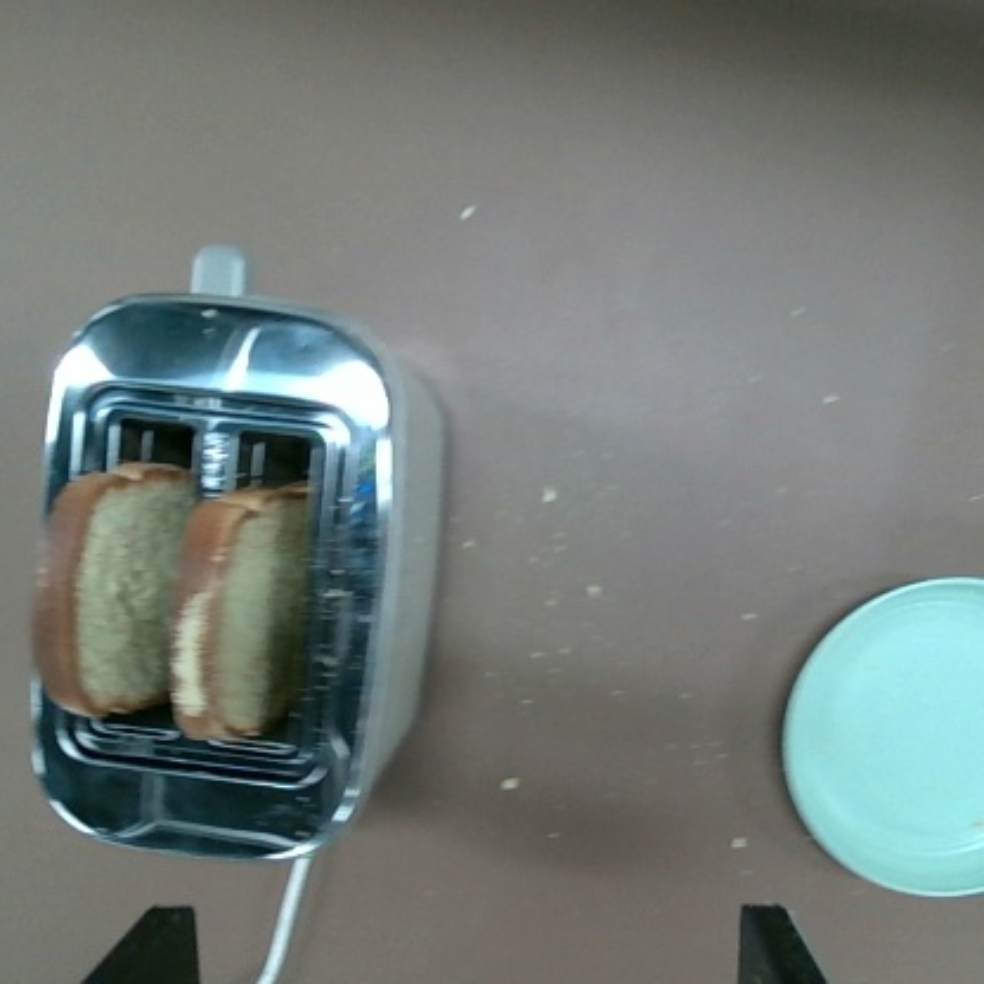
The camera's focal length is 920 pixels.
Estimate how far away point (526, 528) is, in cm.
57.1
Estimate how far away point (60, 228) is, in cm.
56.1
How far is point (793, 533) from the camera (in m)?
0.57
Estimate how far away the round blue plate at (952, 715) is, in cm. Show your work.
Physical span ≈ 19.8 cm
Edge pixels: (950, 580), (950, 895)
Apparent span = 895 - 580 = 315 px
Depth = focal length × physical span / apparent span = 920 × 19.8 / 315 = 57.8 cm
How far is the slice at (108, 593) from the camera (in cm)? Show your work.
Physical span ≈ 10.4 cm
Edge pixels: (91, 716), (127, 465)
Apparent span = √((127 - 91)² + (716 - 465)²) = 254 px
Depth = focal length × physical span / apparent span = 920 × 10.4 / 254 = 37.7 cm
